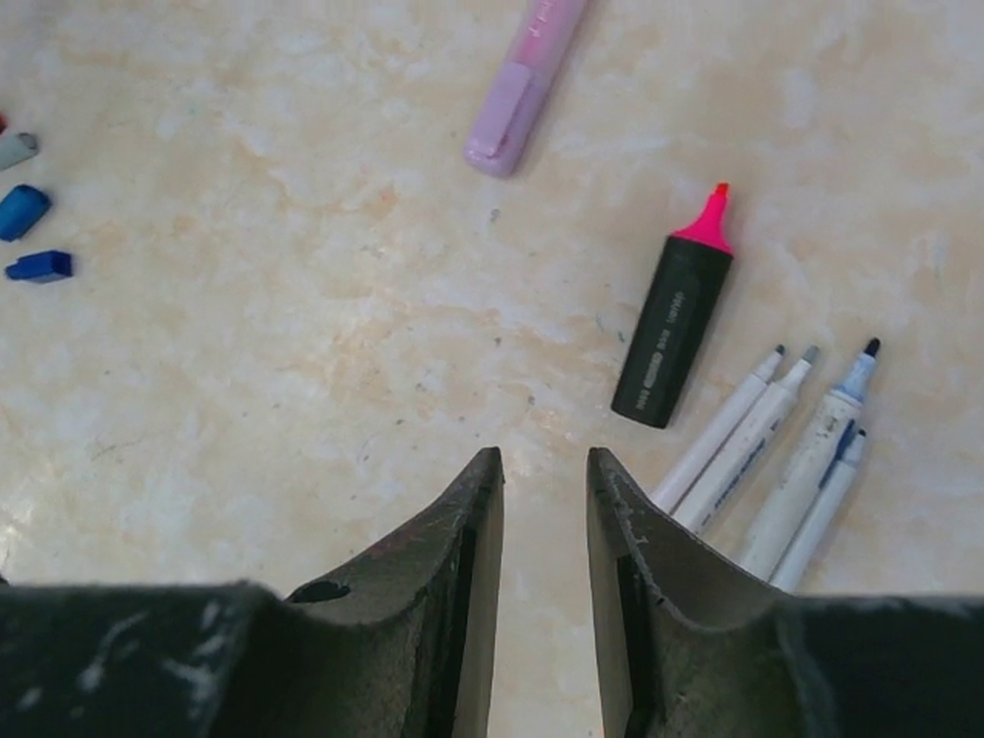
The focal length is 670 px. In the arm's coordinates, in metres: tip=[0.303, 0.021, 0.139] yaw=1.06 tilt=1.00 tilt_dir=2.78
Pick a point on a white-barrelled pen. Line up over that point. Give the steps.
White-barrelled pen: pixel (691, 465)
Where the gripper would land: (621, 457)
Error right in the picture ~ 0.029 m
Error up in the picture ~ -0.002 m
Picture right, in the arm's axes = (cos(yaw), sin(yaw)) = (cos(1.06), sin(1.06)) = (0.489, 0.872)
Picture up, in the arm's axes = (-sin(yaw), cos(yaw)) = (-0.872, 0.489)
Move = error right * picture right + error up * picture up = 0.029 * (0.489, 0.872) + (-0.002) * (-0.872, 0.489) = (0.016, 0.024) m
Goal = tip + move = (0.303, 0.021) + (0.016, 0.024) = (0.319, 0.045) m
Length of the move = sqrt(0.016**2 + 0.024**2) = 0.029 m
Lined up before the move (within 0.02 m)? 0.029 >= 0.02, so no
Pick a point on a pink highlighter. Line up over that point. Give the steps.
Pink highlighter: pixel (520, 88)
Where the gripper would land: (621, 457)
Error right in the picture ~ -0.039 m
Error up in the picture ~ 0.154 m
Picture right, in the arm's axes = (cos(yaw), sin(yaw)) = (cos(1.06), sin(1.06)) = (0.489, 0.872)
Picture up, in the arm's axes = (-sin(yaw), cos(yaw)) = (-0.872, 0.489)
Move = error right * picture right + error up * picture up = -0.039 * (0.489, 0.872) + 0.154 * (-0.872, 0.489) = (-0.153, 0.041) m
Goal = tip + move = (0.303, 0.021) + (-0.153, 0.041) = (0.150, 0.062) m
Length of the move = sqrt((-0.153)**2 + 0.041**2) = 0.158 m
Lined up before the move (within 0.02 m)? 0.158 >= 0.02, so no
